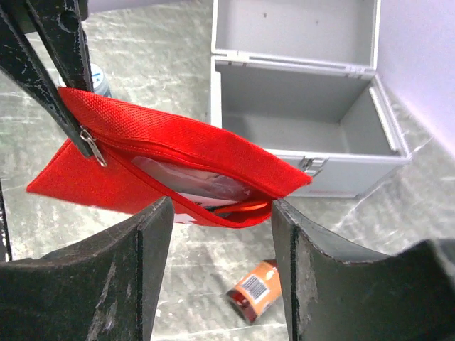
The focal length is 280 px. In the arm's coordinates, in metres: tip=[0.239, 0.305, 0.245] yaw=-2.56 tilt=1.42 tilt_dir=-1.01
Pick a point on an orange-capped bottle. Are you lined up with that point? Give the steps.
Orange-capped bottle: at (258, 289)
Spot straight below the gripper: (204, 276)
Offset right in the image ~ 0.059 m
Offset up in the image ~ -0.019 m
Image right, in the arm's axes = (cos(yaw), sin(yaw)) = (cos(-2.56), sin(-2.56)) = (-0.836, -0.549)
Image up, in the arm's axes = (-sin(yaw), cos(yaw)) = (0.549, -0.836)
Move = offset right * image right + offset up * image up = 0.059 * (-0.836, -0.549) + (-0.019) * (0.549, -0.836) = (-0.060, -0.017) m
Target = tip + move = (0.239, 0.305) + (-0.060, -0.017) = (0.179, 0.288) m
Distance to move = sqrt((-0.060)**2 + (-0.017)**2) = 0.062 m
Lined up (within 0.02 m)? 0.062 >= 0.02, so no
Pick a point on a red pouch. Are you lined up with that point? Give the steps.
Red pouch: at (129, 131)
Spot straight below the gripper: (204, 276)
Offset right in the image ~ -0.054 m
Offset up in the image ~ 0.029 m
Image right, in the arm's axes = (cos(yaw), sin(yaw)) = (cos(-2.56), sin(-2.56)) = (-0.836, -0.549)
Image up, in the arm's axes = (-sin(yaw), cos(yaw)) = (0.549, -0.836)
Move = offset right * image right + offset up * image up = -0.054 * (-0.836, -0.549) + 0.029 * (0.549, -0.836) = (0.061, 0.005) m
Target = tip + move = (0.239, 0.305) + (0.061, 0.005) = (0.300, 0.310) m
Distance to move = sqrt(0.061**2 + 0.005**2) = 0.061 m
Lined up (within 0.02 m)? 0.061 >= 0.02, so no
